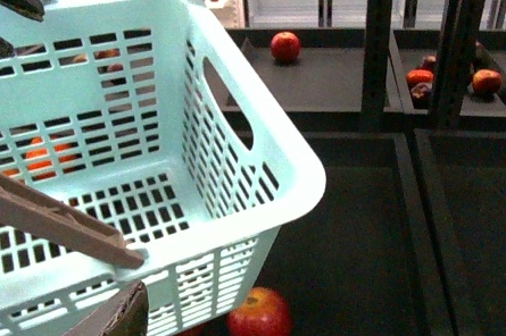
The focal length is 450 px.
Estimate the left/right move needed to align the gripper with the basket at 263,182. Use m.
left by 0.034 m

Along the approach direction, how far must the gripper still advance to reach the basket at 263,182 in m?
about 0.226 m

